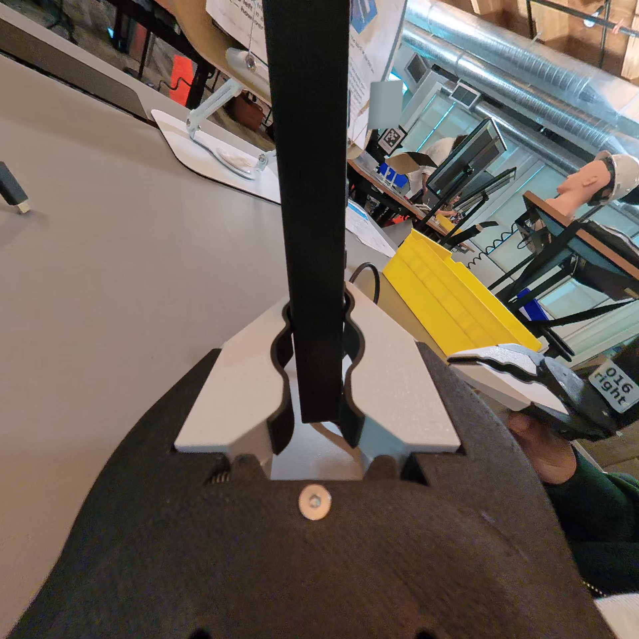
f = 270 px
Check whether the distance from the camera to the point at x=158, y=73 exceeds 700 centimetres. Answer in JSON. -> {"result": false}
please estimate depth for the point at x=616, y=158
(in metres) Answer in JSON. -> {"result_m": 1.366}
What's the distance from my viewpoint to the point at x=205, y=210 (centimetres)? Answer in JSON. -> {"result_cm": 31.3}
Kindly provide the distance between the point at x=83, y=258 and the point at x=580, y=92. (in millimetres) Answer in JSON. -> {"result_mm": 5718}
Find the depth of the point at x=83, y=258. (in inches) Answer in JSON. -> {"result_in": 7.1}
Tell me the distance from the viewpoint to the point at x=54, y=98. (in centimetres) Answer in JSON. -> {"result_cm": 27.7}
